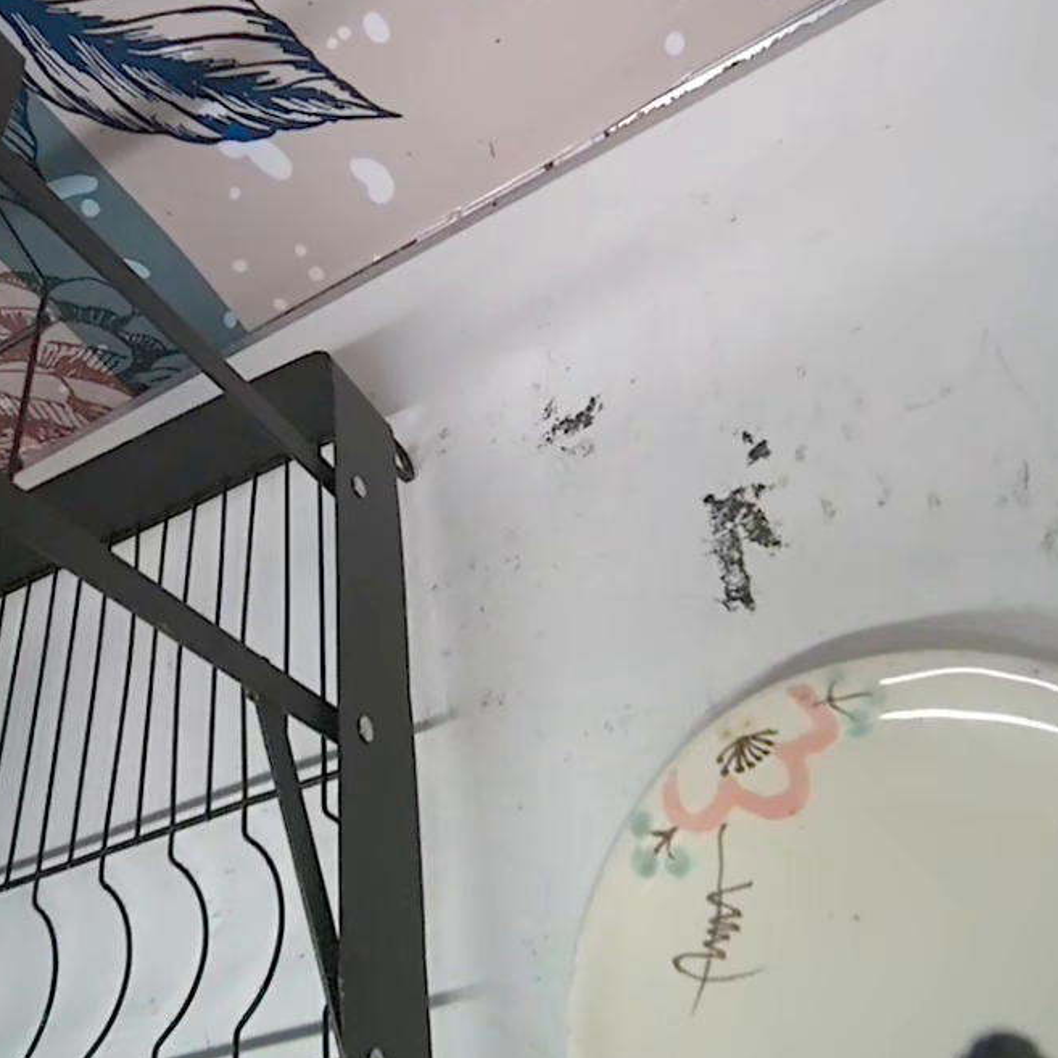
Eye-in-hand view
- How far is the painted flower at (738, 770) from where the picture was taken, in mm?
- Looks like 328 mm.
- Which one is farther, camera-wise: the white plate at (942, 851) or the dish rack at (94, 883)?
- The dish rack is more distant.
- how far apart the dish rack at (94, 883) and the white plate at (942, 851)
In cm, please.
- About 31.6 cm apart.
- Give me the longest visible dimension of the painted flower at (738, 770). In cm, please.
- I'd guess 5.6 cm.
